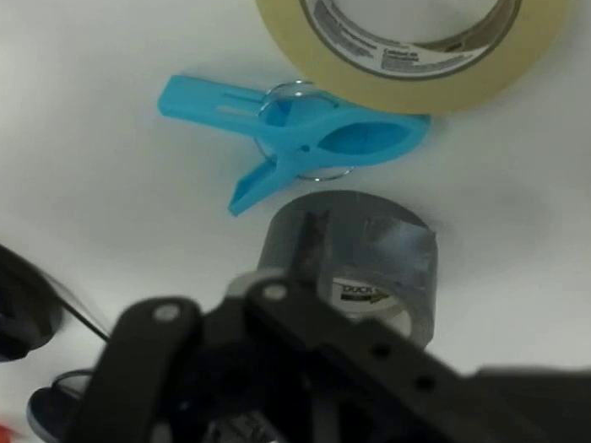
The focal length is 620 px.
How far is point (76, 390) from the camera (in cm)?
56.4
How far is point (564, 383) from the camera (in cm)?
9.4
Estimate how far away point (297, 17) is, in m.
0.233
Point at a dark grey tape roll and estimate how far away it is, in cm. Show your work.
Location: (349, 240)
Edges: (273, 218), (434, 285)
Apparent size = √((434 − 273)² + (285 − 218)²) = 174 px
Actual size ≈ 9.8 cm
Distance = focal length × actual size / apparent size = 620 × 9.8 / 174 = 34.9 cm
